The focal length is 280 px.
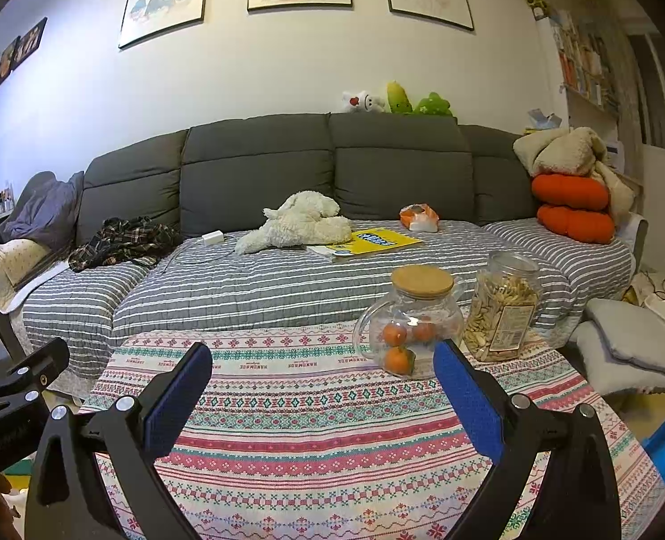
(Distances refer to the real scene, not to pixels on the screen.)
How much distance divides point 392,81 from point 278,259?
1019 mm

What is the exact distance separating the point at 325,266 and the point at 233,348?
23.5 cm

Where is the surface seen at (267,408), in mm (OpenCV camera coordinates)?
(-79, 171, 303)

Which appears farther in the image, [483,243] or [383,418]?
[483,243]

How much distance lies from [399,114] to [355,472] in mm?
1188

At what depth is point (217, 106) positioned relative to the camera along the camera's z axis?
0.973 meters

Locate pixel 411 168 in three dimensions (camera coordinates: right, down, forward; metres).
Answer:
(0.297, -0.375, 0.947)

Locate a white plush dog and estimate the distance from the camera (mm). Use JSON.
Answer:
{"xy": [299, 222], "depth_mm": 656}

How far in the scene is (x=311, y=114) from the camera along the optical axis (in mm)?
993

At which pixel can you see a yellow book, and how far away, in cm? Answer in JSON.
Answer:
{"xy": [373, 240], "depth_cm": 68.8}

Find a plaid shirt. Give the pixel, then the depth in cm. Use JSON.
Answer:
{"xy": [122, 240], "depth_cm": 69.0}

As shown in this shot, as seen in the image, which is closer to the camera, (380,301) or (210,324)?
(380,301)

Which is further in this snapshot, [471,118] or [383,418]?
[471,118]

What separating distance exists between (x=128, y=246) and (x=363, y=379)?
2.553ft

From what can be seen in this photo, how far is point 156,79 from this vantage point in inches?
34.33

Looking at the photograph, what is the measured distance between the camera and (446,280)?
33.5cm

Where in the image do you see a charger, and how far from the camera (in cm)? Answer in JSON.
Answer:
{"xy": [213, 236], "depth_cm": 77.5}

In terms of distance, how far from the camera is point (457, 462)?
0.214m

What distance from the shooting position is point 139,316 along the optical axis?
44.5 cm

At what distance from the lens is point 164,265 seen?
0.656 metres

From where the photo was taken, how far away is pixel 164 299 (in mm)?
468
